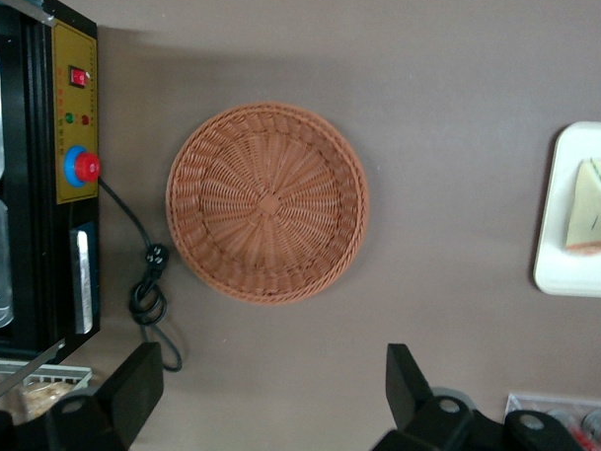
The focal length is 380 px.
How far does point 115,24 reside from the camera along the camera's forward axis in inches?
22.36

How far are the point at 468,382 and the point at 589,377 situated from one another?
202mm

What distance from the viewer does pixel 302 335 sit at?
0.644 m

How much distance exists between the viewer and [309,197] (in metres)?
0.583

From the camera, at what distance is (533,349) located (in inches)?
24.87

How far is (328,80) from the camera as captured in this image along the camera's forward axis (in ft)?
1.866

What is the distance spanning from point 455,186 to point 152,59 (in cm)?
49.9

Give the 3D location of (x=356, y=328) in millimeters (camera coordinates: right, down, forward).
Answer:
(94, 172, 638)

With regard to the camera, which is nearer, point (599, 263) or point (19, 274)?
point (19, 274)

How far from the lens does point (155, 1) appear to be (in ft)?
1.838

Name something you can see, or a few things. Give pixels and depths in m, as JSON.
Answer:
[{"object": "basket", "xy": [266, 202], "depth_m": 0.587}, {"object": "sandwich", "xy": [591, 207], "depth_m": 0.553}]

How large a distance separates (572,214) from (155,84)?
2.204ft

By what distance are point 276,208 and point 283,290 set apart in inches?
4.93

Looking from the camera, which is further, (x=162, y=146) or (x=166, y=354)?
(x=166, y=354)

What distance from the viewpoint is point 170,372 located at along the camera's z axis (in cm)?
66.8

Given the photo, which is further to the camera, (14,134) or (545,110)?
(545,110)

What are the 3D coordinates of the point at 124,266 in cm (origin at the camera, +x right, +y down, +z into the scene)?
(-29.1, 6.9, 63.5)

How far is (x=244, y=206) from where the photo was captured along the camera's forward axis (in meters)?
0.591
